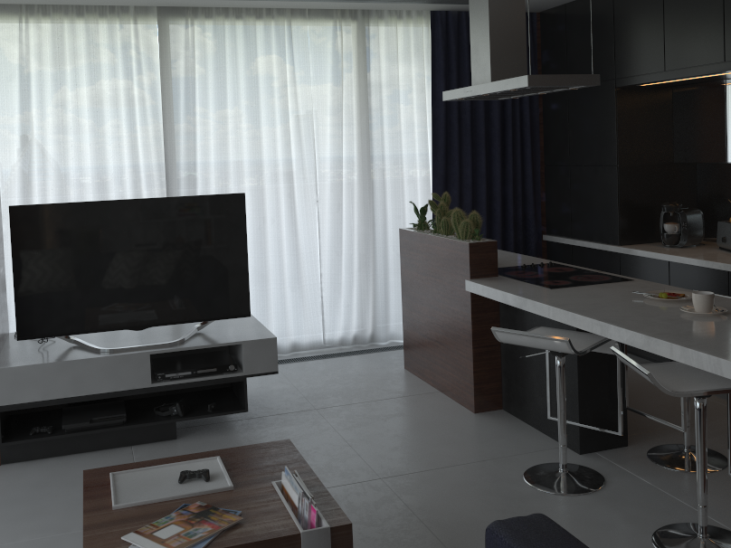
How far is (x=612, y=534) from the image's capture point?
3.19 meters

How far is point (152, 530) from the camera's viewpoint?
8.35ft

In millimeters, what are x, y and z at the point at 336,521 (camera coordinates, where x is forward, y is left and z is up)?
(2600, 94, -770)

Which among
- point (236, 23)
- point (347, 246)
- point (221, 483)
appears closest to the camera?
point (221, 483)

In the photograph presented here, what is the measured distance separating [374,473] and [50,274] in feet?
6.39

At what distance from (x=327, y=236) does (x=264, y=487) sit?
3.36 meters

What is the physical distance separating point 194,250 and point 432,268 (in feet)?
4.83

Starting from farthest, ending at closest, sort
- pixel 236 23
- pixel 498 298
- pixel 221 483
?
1. pixel 236 23
2. pixel 498 298
3. pixel 221 483

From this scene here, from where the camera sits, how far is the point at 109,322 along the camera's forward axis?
169 inches

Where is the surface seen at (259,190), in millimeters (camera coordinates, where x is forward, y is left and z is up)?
(5761, 773, 607)

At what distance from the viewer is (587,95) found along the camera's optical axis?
19.0ft

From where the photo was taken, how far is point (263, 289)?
588 centimetres

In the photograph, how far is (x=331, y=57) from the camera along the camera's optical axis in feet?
19.3

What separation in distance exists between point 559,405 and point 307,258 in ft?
9.13

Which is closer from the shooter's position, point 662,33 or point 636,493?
point 636,493

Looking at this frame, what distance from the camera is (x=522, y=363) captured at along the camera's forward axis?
4.40 m

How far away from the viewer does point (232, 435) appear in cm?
439

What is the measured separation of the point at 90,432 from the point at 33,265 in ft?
2.97

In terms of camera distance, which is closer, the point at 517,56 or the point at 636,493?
the point at 636,493

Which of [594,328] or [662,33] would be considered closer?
[594,328]

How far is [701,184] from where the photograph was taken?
5.77 metres

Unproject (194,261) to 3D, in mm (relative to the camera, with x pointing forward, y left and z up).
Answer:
(4395, 945, 68)

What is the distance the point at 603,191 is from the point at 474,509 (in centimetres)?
306
